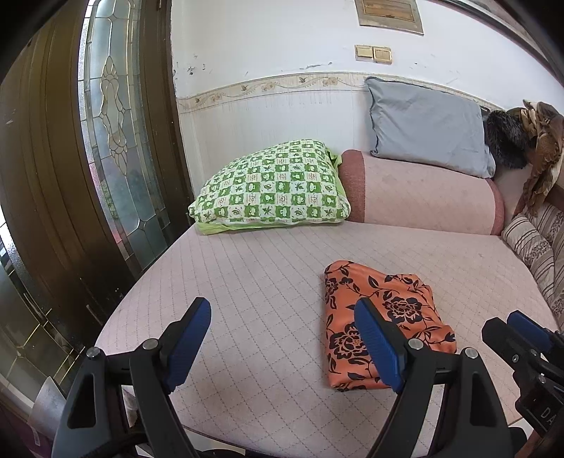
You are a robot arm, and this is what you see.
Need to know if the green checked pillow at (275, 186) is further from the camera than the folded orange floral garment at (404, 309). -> yep
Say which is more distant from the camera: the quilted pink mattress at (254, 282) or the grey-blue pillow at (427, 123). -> grey-blue pillow
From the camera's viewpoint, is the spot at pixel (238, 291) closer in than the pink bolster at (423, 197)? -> yep
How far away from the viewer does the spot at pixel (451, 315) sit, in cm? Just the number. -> 35.1
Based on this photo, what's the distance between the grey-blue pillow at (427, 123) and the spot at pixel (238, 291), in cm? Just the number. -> 92.4
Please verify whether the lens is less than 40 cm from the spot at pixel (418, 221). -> nope
